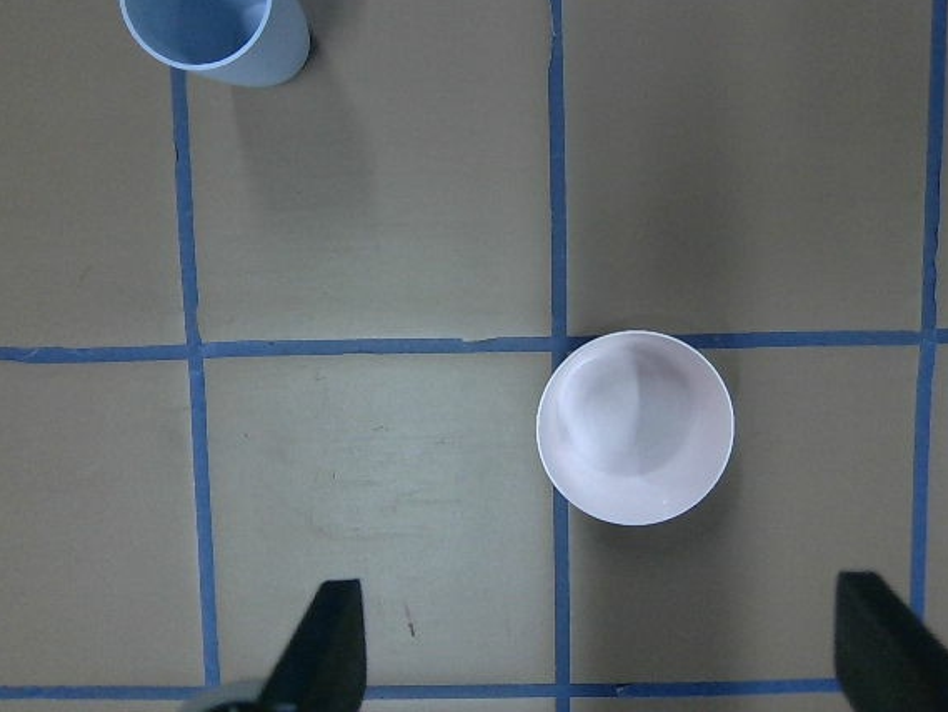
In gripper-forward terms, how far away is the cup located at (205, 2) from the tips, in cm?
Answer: 32.4 centimetres.
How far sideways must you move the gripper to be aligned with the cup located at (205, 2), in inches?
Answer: Left by 8.3 inches.
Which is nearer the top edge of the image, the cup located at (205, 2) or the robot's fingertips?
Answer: The cup located at (205, 2).
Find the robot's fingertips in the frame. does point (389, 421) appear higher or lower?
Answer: Higher.
